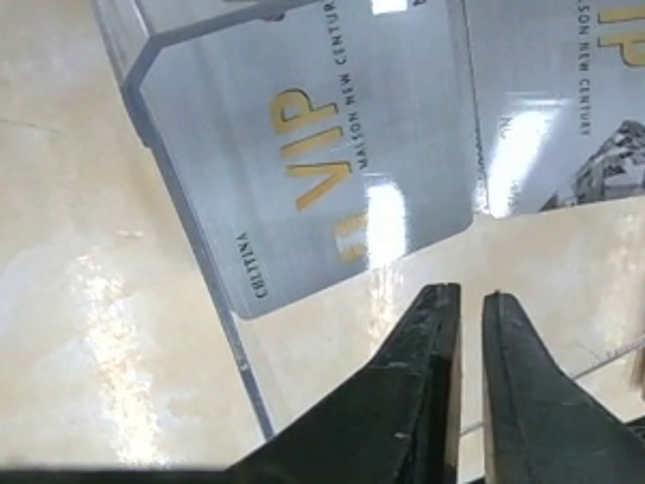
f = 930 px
Q1. Along the viewing direction, how far away is the spot at [611, 56]?
A1. about 16.9 centimetres

Q2. which is nearer, the spot at [234, 153] or the spot at [61, 285]
A2. the spot at [234, 153]

Q3. how far away is the spot at [568, 482] from the camera in this shot
A3. about 7.3 centimetres

Q4. i need the depth for the spot at [361, 450]
A4. about 8.4 centimetres

Q5. Camera distance of the spot at [232, 118]?
A5. about 16.3 centimetres

Q6. How long would a straight line from the spot at [234, 153] to the spot at [33, 399] be?
A6. about 8.2 centimetres

Q7. How far away does the spot at [33, 399] sit from the point where this was shot?
A7. about 21.3 centimetres

